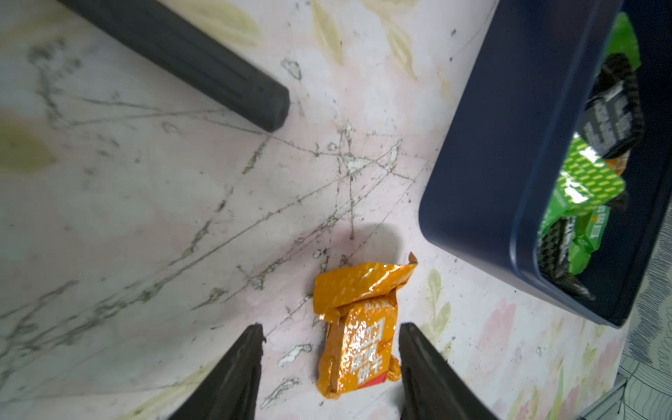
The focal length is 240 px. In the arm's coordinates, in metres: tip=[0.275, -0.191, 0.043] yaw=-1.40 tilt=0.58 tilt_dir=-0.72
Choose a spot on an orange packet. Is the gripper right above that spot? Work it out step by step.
Orange packet: at (355, 292)
Spot straight below the gripper: (311, 311)
Gap right in the image ≈ 0.019 m
Gap up in the image ≈ 0.010 m
Image right, in the arm's axes = (cos(yaw), sin(yaw)) = (cos(-1.40), sin(-1.40)) = (0.170, -0.985)
Image up, in the arm's axes = (-sin(yaw), cos(yaw)) = (0.985, 0.170)
Move = gap right * image right + gap up * image up = 0.019 * (0.170, -0.985) + 0.010 * (0.985, 0.170) = (0.013, -0.017) m
Target = tip + move = (0.275, -0.191) + (0.013, -0.017) = (0.288, -0.208) m
Length of the move = sqrt(0.013^2 + (-0.017)^2) = 0.021 m
Lined up (within 0.02 m)? 0.021 >= 0.02, so no
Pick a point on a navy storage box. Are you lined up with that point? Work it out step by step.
Navy storage box: at (502, 153)
Spot straight below the gripper: (311, 311)
Gap right in the image ≈ 0.088 m
Gap up in the image ≈ 0.071 m
Image right, in the arm's axes = (cos(yaw), sin(yaw)) = (cos(-1.40), sin(-1.40)) = (0.170, -0.985)
Image up, in the arm's axes = (-sin(yaw), cos(yaw)) = (0.985, 0.170)
Move = gap right * image right + gap up * image up = 0.088 * (0.170, -0.985) + 0.071 * (0.985, 0.170) = (0.085, -0.075) m
Target = tip + move = (0.275, -0.191) + (0.085, -0.075) = (0.360, -0.266) m
Length of the move = sqrt(0.085^2 + (-0.075)^2) = 0.113 m
Lined up (within 0.02 m)? 0.113 >= 0.02, so no
